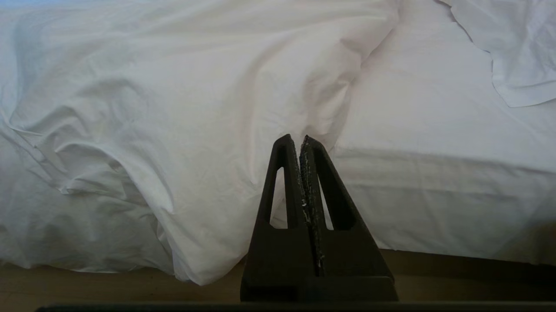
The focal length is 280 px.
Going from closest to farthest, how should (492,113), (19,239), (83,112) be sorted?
(83,112)
(492,113)
(19,239)

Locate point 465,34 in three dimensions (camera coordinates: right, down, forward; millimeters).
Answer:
(378, -249, 562)

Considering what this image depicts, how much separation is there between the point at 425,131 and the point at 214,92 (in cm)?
29.3

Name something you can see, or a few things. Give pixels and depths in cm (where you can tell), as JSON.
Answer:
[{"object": "floor", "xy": [87, 286]}, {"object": "duvet", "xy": [173, 108], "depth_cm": 34.1}, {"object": "bare sheet", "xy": [434, 126], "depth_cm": 39.8}]

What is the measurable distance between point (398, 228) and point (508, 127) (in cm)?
21.7

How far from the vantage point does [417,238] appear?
47.2cm

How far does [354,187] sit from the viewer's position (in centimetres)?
41.3

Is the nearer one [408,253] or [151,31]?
[151,31]

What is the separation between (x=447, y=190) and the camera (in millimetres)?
411

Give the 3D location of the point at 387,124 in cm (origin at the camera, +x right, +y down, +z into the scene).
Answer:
(15.3, -4.6, 39.6)

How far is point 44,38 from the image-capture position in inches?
16.48

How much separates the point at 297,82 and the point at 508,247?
45.9 centimetres

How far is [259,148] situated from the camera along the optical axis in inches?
13.35

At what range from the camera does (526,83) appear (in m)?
0.420

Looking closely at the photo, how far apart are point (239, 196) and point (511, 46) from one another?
0.512 m

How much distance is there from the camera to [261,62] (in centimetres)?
36.7

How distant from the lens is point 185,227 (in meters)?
0.331

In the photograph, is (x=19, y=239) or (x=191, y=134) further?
(x=19, y=239)
